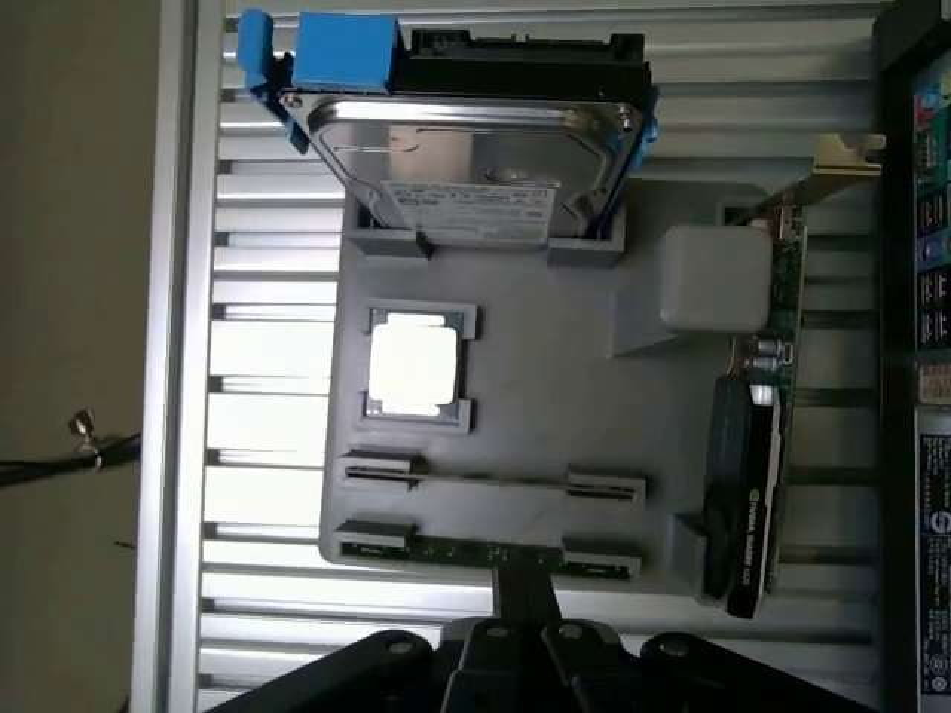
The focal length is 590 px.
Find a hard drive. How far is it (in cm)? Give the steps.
Location: (464, 140)
Edges: (281, 120), (644, 147)
Apparent span = √((644 - 281)² + (147 - 120)²) = 364 px
True span ≈ 10.9 cm
Depth = focal length × true span / apparent span = 590 × 10.9 / 364 = 17.7 cm
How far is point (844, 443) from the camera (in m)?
0.29
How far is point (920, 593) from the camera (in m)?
0.27
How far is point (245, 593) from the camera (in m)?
0.31
